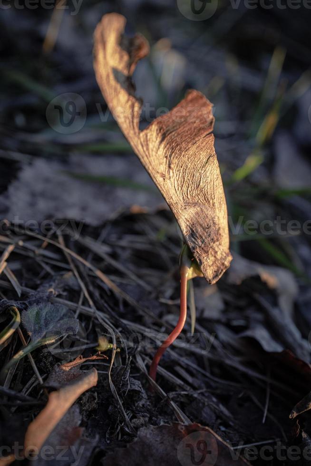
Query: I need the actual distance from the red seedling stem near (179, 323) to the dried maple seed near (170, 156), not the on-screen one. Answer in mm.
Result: Roughly 23 mm.
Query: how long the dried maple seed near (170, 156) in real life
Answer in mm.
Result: Roughly 38 mm.
